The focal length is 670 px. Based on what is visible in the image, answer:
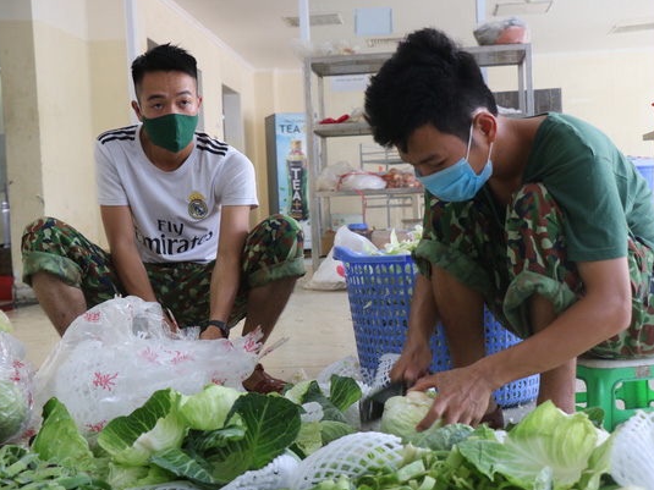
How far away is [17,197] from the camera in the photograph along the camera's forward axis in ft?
18.7

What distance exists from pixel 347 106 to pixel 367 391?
11058mm

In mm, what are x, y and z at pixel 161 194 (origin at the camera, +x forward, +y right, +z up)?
(2242, -542, 165)

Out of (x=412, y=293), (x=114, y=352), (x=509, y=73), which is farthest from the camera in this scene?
(x=509, y=73)

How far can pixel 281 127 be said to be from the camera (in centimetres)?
1179

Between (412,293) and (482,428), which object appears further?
(412,293)

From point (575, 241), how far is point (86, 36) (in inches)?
248

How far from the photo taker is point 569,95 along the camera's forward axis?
38.1ft

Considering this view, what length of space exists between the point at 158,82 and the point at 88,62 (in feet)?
16.2

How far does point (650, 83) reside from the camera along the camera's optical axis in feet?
37.0

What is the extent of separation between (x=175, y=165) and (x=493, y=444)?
5.47ft

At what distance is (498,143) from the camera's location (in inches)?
55.2

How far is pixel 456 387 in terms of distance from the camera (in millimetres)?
1169

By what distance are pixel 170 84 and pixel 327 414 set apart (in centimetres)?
125

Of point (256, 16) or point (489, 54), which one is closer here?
point (489, 54)

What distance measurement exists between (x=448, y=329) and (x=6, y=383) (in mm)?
996

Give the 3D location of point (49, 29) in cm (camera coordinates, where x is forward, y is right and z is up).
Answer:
(590, -238, 185)

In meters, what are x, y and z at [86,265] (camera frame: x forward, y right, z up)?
(2.12, -0.74, -0.06)

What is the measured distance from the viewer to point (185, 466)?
97 centimetres

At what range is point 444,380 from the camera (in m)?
1.20

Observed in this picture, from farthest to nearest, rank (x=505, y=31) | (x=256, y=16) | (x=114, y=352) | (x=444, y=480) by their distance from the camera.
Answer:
(x=256, y=16), (x=505, y=31), (x=114, y=352), (x=444, y=480)

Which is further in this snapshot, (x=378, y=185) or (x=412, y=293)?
(x=378, y=185)

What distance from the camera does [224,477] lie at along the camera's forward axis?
1.04 meters
